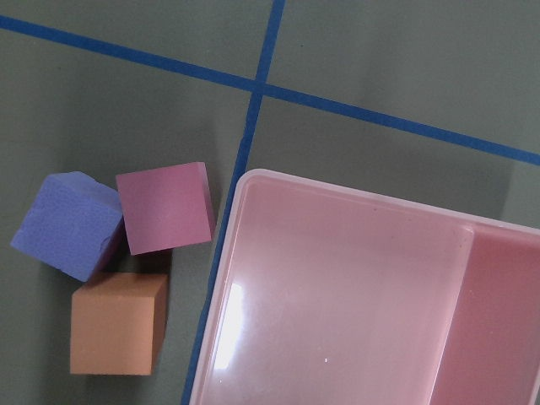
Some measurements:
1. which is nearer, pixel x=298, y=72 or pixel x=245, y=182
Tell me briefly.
Looks like pixel x=245, y=182.
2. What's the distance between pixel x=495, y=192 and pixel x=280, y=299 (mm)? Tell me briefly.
Close to 227 millimeters.
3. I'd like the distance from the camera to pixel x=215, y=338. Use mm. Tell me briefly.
That's 354 millimeters.
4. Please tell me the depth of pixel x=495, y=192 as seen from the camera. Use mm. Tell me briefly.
Depth: 368 millimeters.
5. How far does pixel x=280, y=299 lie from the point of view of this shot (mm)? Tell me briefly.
357 millimeters from the camera.
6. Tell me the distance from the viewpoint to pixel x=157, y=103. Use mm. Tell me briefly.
About 331 millimeters.
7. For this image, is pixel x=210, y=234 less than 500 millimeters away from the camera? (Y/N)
Y
